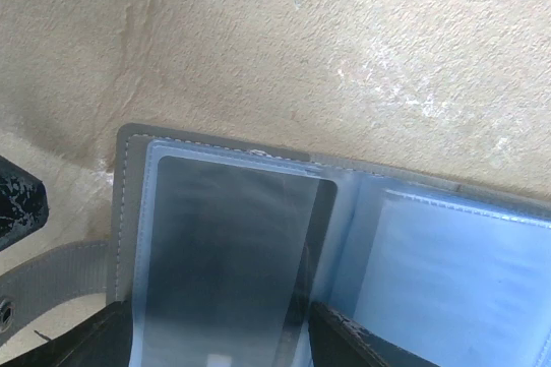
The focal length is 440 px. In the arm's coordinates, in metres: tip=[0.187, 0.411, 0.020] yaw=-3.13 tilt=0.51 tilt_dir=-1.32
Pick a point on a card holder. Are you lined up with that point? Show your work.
Card holder: at (489, 283)
Spot straight below the gripper: (221, 317)
Gap right in the image ≈ 0.077 m
Gap up in the image ≈ 0.021 m
Image right, in the arm's axes = (cos(yaw), sin(yaw)) = (cos(-3.13), sin(-3.13)) = (-1.000, -0.012)
Image up, in the arm's axes = (-sin(yaw), cos(yaw)) = (0.012, -1.000)
Move = gap right · image right + gap up · image up = 0.077 · (-1.000, -0.012) + 0.021 · (0.012, -1.000) = (-0.077, -0.022) m
Target = tip + move = (0.187, 0.411) + (-0.077, -0.022) = (0.110, 0.389) m
Length of the move = √((-0.077)² + (-0.022)²) = 0.080 m
Lined up (within 0.02 m)? 0.080 ≥ 0.02, so no
